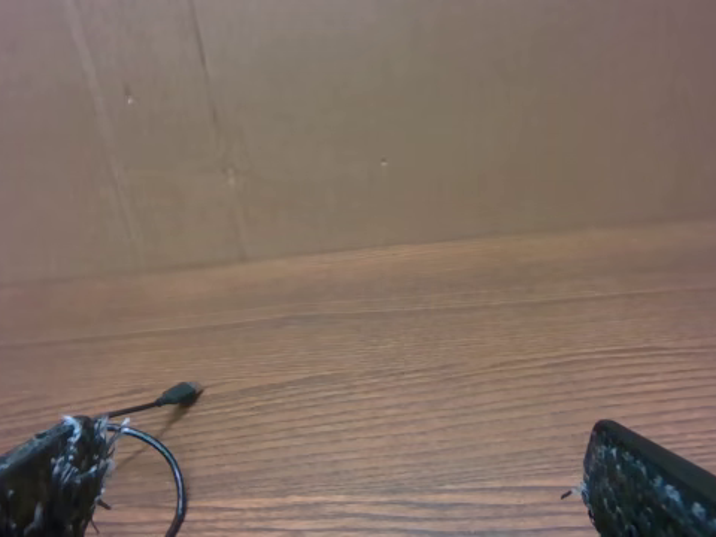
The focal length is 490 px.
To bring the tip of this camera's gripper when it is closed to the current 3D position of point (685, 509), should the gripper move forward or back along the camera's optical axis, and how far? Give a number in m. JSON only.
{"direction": "back", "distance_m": 0.028}

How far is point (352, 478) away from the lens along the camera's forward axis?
31.4cm

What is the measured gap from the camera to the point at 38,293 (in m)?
0.64

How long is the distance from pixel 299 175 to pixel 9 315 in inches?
15.64

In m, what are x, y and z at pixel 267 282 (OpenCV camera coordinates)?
(-0.109, 0.017, 0.587)

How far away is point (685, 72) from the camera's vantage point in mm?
550

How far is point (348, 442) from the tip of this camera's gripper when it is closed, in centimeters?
26.3

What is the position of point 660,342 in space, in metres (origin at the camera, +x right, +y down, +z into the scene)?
(0.250, 0.061, 0.401)

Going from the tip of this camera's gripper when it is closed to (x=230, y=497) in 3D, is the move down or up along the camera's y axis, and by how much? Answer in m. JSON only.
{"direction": "down", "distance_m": 0.113}

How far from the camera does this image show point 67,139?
23.27 inches

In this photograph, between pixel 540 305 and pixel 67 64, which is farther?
pixel 67 64

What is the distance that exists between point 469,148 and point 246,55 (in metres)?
0.28

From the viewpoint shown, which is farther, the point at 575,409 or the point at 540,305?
the point at 540,305

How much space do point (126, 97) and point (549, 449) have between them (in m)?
0.57

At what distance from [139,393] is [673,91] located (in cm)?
65.4

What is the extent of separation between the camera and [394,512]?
0.29 metres

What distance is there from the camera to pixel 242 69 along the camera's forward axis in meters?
0.56

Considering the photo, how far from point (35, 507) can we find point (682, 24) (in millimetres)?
681

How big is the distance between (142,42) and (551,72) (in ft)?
1.53

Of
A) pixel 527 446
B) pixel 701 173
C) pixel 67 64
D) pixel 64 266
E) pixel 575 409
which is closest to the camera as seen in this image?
pixel 527 446

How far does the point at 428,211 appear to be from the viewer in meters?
0.62

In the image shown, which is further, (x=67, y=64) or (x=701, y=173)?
(x=701, y=173)

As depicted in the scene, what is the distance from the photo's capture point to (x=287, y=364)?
433mm

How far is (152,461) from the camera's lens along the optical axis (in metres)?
0.34

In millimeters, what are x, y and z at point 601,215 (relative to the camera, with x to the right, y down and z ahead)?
(315, -68, 625)

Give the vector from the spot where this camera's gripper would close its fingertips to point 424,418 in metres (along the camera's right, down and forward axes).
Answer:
(0.050, 0.075, 0.260)

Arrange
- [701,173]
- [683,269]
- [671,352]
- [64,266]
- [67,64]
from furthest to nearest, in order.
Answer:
[64,266] → [701,173] → [67,64] → [683,269] → [671,352]
